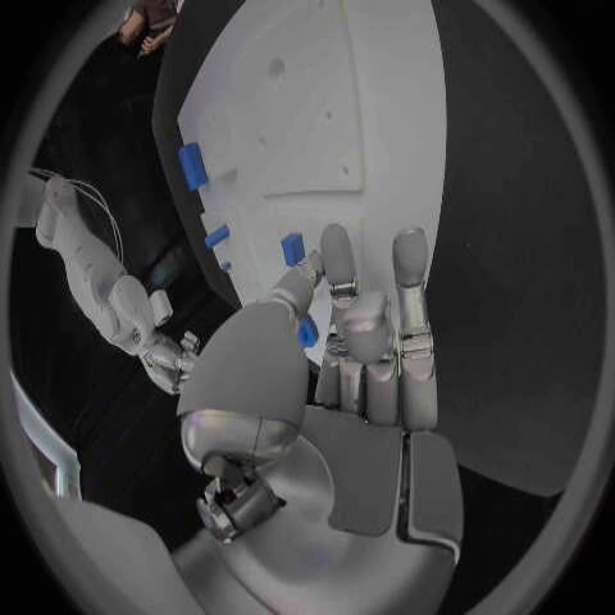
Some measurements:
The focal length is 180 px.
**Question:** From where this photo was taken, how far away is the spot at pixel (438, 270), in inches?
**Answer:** Looks like 3.9 inches.

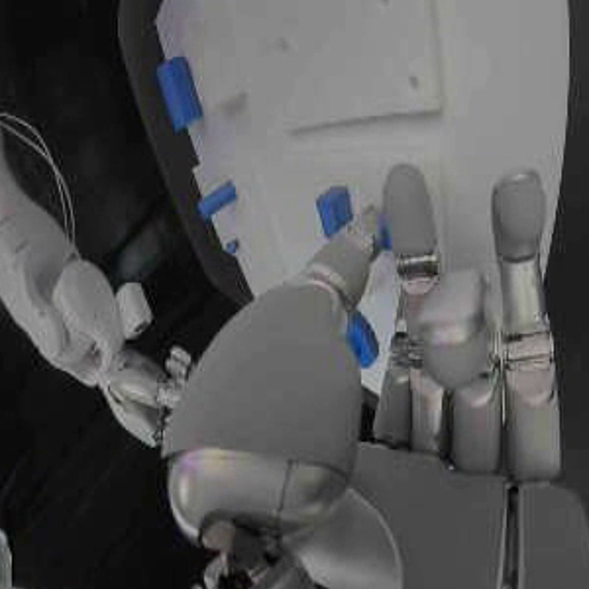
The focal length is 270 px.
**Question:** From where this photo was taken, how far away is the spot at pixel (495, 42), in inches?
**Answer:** Looks like 2.3 inches.

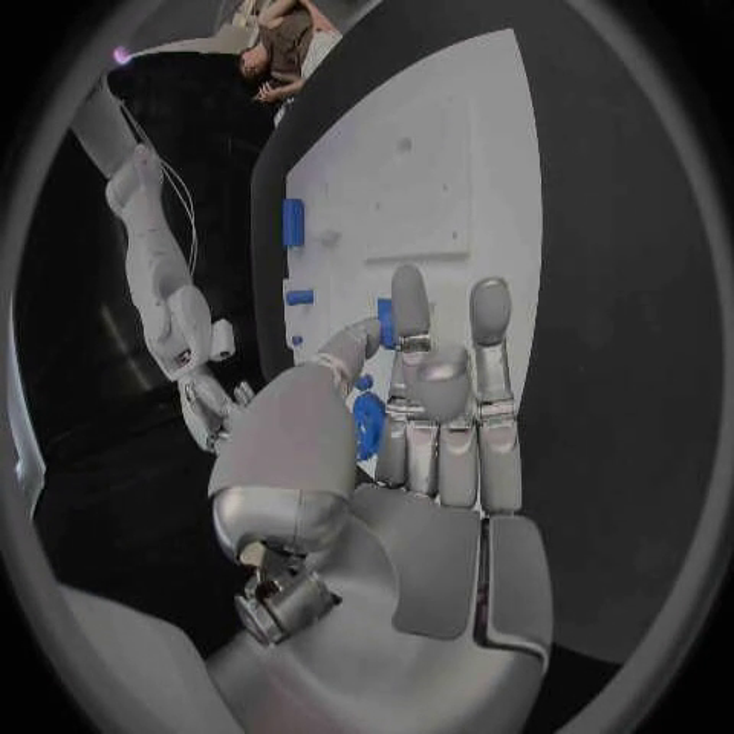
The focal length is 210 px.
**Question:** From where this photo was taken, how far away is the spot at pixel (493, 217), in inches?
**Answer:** Looks like 4.7 inches.

